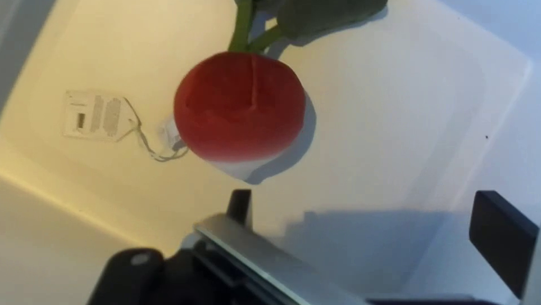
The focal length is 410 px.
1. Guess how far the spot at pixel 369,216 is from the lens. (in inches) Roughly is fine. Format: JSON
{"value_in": 12}
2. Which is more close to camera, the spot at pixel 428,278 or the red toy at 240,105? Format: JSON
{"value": "red toy at 240,105"}
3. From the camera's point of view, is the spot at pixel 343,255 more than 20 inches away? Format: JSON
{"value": false}
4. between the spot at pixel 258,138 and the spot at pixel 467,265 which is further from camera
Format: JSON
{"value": "spot at pixel 467,265"}
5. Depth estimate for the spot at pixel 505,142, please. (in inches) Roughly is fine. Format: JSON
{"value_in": 12}
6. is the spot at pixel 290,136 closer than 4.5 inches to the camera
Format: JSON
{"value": false}
